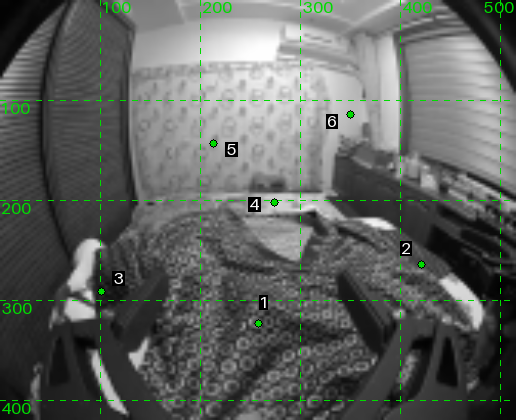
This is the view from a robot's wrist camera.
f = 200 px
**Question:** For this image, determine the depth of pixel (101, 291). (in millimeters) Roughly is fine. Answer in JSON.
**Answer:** {"result_mm": 241}

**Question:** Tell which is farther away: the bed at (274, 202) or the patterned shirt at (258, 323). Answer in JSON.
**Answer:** {"result": "bed"}

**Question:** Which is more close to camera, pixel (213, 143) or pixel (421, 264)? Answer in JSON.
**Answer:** {"result": "pixel (421, 264)"}

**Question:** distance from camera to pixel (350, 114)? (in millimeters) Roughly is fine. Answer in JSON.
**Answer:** {"result_mm": 2071}

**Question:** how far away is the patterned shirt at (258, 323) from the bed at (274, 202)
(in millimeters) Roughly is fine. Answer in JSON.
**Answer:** {"result_mm": 1279}

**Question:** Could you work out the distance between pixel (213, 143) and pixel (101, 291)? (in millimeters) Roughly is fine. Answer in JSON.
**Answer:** {"result_mm": 2037}

